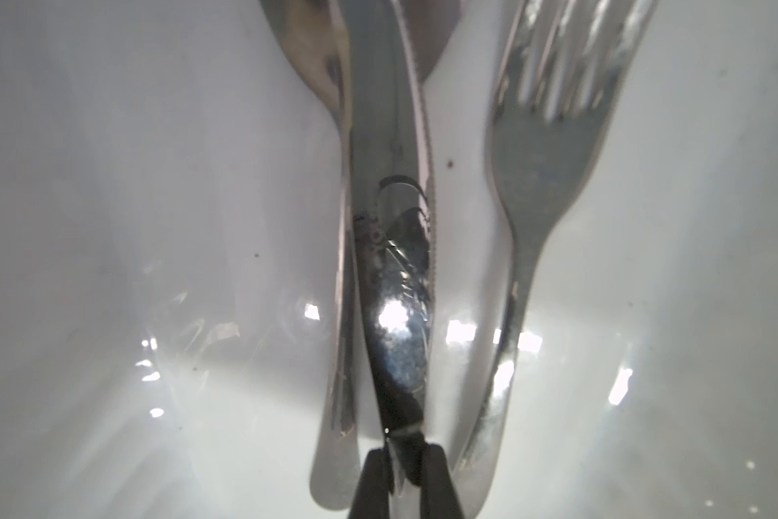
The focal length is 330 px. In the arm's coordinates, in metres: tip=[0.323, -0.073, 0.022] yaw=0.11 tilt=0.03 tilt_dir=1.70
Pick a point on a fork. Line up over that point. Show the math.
Fork: at (575, 35)
Where the gripper would land: (393, 438)
Offset right in the picture ≈ 0.033 m
Offset up in the picture ≈ 0.098 m
Picture right, in the arm's axes = (cos(yaw), sin(yaw)) = (cos(0.11), sin(0.11)) = (0.994, 0.110)
Picture up, in the arm's axes = (-sin(yaw), cos(yaw)) = (-0.110, 0.994)
Move = offset right × picture right + offset up × picture up = 0.033 × (0.994, 0.110) + 0.098 × (-0.110, 0.994) = (0.022, 0.101) m
New position = tip + move = (0.323, -0.073) + (0.022, 0.101) = (0.345, 0.028) m
Length of the move = √(0.022² + 0.101²) = 0.103 m
Lined up before moving (within 0.02 m)? 0.103 ≥ 0.02, so no
